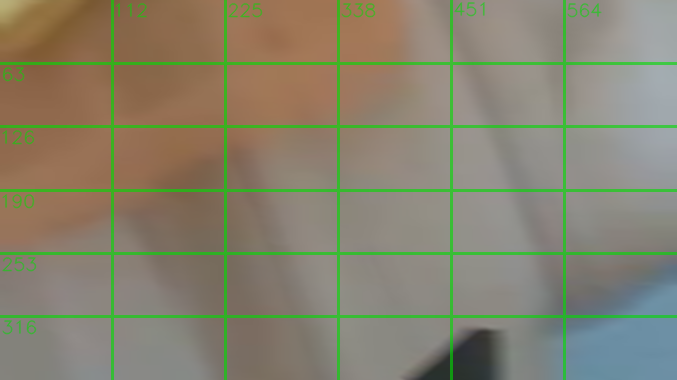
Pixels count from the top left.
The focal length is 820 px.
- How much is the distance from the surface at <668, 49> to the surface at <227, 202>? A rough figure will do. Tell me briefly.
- Around 15 centimeters, point to point.
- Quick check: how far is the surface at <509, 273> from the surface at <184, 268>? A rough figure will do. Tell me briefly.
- Roughly 11 centimeters in a straight line.
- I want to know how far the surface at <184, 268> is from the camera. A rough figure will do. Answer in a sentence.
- I'd say 28 centimeters.
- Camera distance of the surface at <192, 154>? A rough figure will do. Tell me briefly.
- Roughly 28 centimeters from the viewpoint.
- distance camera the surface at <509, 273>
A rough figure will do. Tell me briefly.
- Around 25 centimeters.
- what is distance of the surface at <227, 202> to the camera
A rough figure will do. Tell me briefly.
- Roughly 28 centimeters.
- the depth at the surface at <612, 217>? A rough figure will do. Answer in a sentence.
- I'd estimate 24 centimeters.
